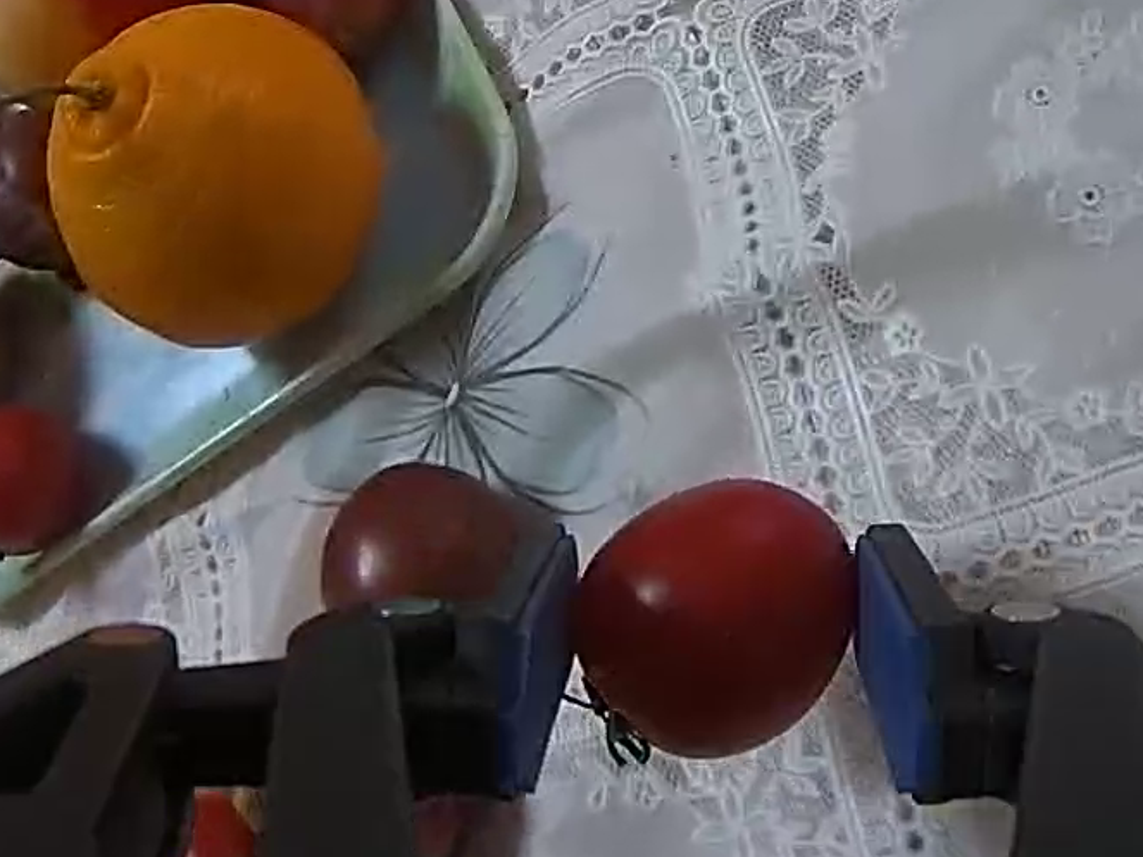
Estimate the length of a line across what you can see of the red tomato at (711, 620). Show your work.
Actual size ≈ 3.1 cm
Edge pixels: (629, 719), (811, 502)
Size in the image = sqrt((811 - 629)^2 + (719 - 502)^2) = 283 px
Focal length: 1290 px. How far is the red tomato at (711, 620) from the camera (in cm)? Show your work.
Distance from the camera = focal length * actual size / size in the image = 1290 * 3.1 / 283 = 14.1 cm
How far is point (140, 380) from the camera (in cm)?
27.3
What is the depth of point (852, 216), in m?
0.222
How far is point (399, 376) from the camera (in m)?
0.249
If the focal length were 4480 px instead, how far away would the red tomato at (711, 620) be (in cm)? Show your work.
Distance from the camera = focal length * actual size / size in the image = 4480 * 3.1 / 283 = 49.1 cm
